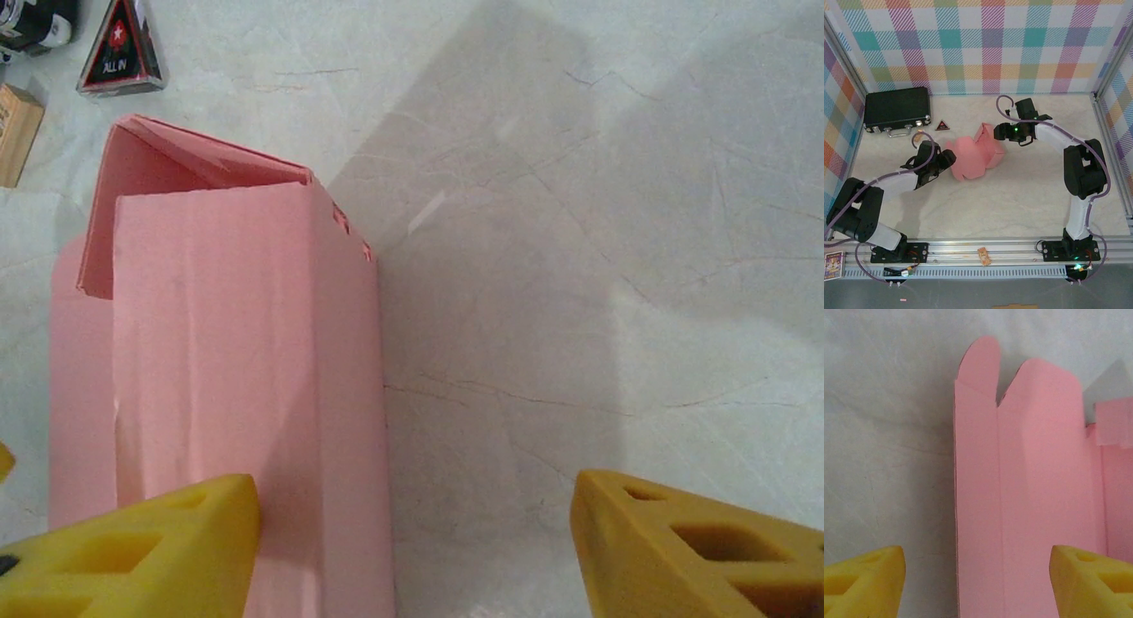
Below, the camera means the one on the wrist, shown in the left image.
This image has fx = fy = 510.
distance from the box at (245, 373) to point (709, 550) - 81 mm
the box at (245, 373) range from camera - 97 mm
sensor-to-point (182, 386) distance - 97 mm
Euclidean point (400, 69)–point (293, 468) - 163 mm
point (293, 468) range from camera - 94 mm
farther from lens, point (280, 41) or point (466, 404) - point (280, 41)
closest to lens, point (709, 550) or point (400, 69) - point (709, 550)
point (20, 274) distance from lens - 333 mm
